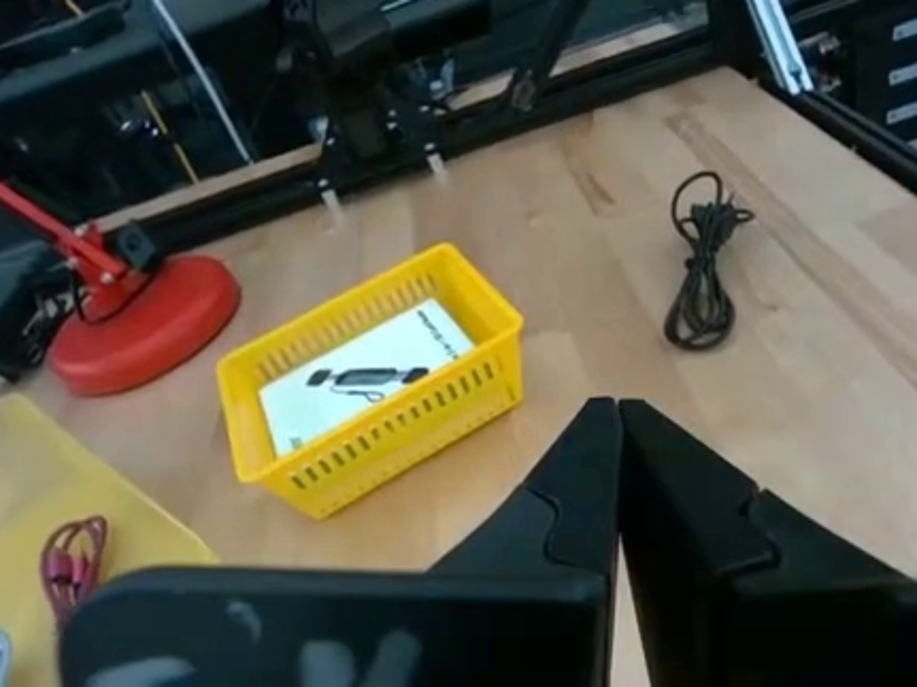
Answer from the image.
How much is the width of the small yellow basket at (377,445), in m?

0.153

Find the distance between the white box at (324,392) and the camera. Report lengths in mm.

377

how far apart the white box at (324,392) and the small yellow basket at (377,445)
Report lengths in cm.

5.8

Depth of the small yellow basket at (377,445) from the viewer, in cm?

34.0

